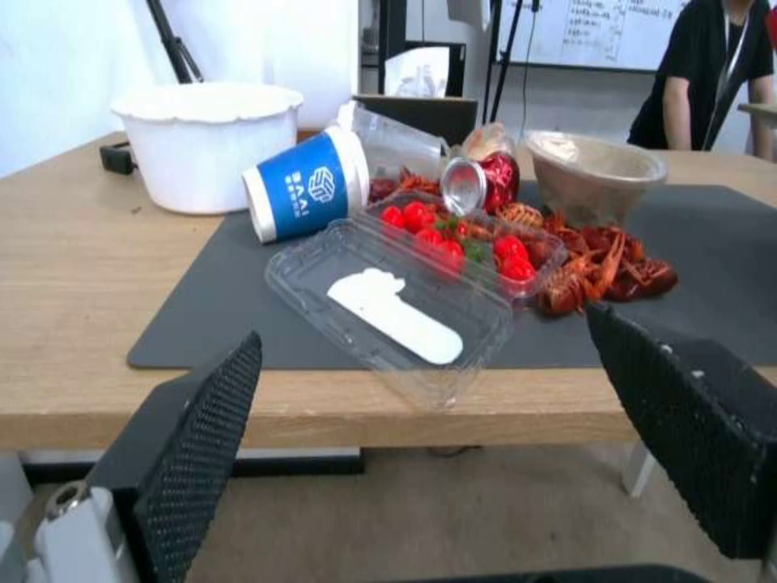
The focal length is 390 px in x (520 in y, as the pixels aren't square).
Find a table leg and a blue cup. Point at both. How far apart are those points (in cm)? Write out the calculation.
Table leg: at (640, 464), depth ≈ 108.2 cm
Blue cup: at (308, 187), depth ≈ 38.9 cm
Offset in the image plane ≈ 88.0 cm
Depth offset = 108.2 − 38.9 = 69.3 cm
Straight-line distance = √(offset in the image plane² + depth offset²) = √(88.0² + 69.3²) = 112.0 cm
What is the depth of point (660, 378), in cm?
8.7
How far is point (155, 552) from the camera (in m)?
0.07
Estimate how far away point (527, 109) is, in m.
2.79
